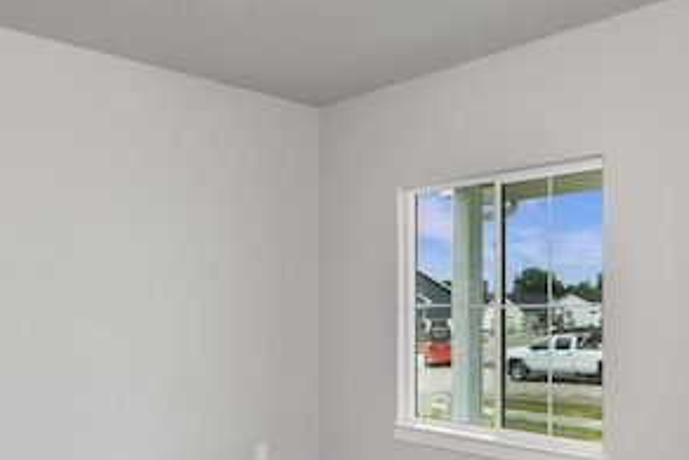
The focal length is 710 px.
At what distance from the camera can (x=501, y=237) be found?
3962mm

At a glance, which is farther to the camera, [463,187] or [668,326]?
[463,187]

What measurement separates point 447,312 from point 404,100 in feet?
4.39

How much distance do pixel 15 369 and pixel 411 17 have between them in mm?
2651

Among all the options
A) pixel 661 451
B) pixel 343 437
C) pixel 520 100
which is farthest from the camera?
pixel 343 437

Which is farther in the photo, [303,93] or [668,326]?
[303,93]

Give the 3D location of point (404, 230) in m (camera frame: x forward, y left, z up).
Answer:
(4.52, -0.40, -0.01)

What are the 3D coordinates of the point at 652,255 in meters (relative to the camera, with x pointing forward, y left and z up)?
(3.05, -1.40, -0.11)

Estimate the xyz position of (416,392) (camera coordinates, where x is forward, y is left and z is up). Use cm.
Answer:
(442, -46, -103)

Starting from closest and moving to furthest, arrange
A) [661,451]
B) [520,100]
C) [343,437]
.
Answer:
1. [661,451]
2. [520,100]
3. [343,437]

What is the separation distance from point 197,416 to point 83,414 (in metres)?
0.63

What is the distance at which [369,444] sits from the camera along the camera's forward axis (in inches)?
179

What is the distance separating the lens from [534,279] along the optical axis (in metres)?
3.75

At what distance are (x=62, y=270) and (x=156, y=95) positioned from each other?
114 cm

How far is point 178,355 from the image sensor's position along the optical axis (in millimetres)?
4443

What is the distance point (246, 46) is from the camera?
405 cm

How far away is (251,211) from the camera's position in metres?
4.82

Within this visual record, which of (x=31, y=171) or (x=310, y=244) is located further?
(x=310, y=244)

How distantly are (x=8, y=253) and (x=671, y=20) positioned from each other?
11.2 ft

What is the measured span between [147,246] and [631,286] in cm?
275

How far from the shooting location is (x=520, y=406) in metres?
3.71

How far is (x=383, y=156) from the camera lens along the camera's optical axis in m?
4.65

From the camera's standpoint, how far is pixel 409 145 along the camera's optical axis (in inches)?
175
